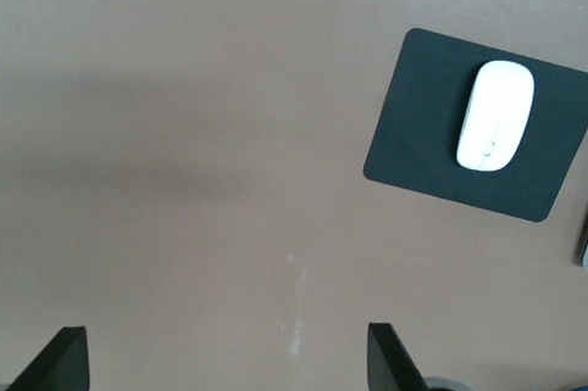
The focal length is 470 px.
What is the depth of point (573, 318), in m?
0.54
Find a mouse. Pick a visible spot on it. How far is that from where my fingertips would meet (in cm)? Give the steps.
Where the fingertips would meet: pixel (230, 333), depth ≈ 16.4 cm
Mouse: pixel (504, 85), depth ≈ 45.1 cm
Ahead = object depth − fingertip depth = 45.1 − 16.4 = 28.7 cm
Right of the fingertips ≈ 24.5 cm
Down from the fingertips ≈ -12.9 cm
Straight-line distance = √(ahead² + right² + down²) = √(28.7² + 24.5² + (-12.9)²) = 39.9 cm
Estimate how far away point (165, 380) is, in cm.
59.6
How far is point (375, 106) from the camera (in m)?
0.48
